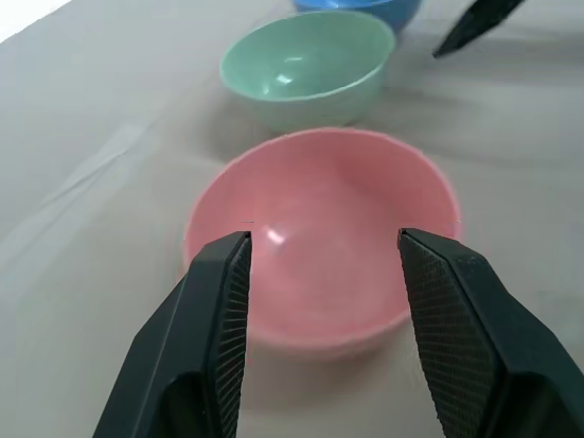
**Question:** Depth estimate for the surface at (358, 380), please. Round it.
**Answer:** approximately 20 cm

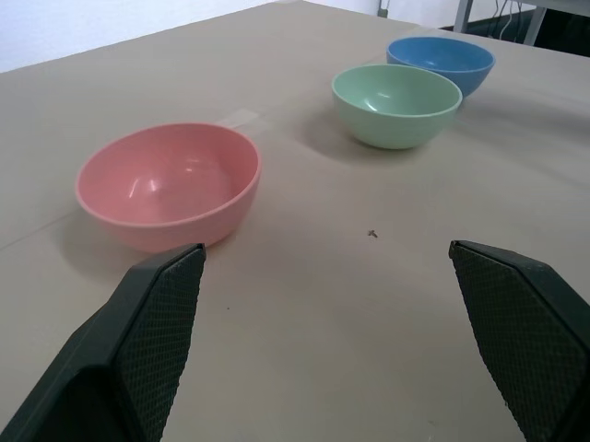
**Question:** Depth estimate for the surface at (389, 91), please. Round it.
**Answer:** approximately 43 cm

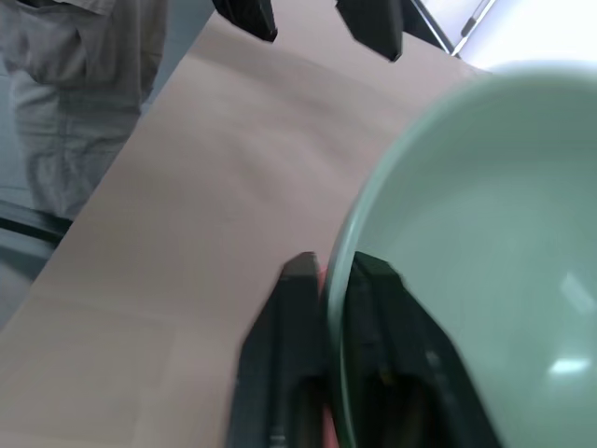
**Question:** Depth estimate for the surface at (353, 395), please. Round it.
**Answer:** approximately 7 cm

